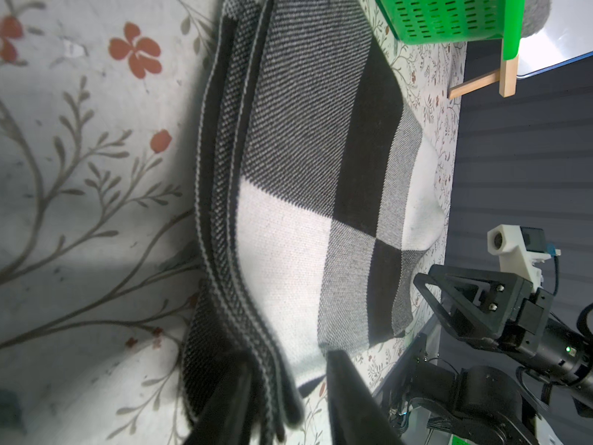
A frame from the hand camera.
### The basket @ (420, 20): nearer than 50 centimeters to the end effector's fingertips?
yes

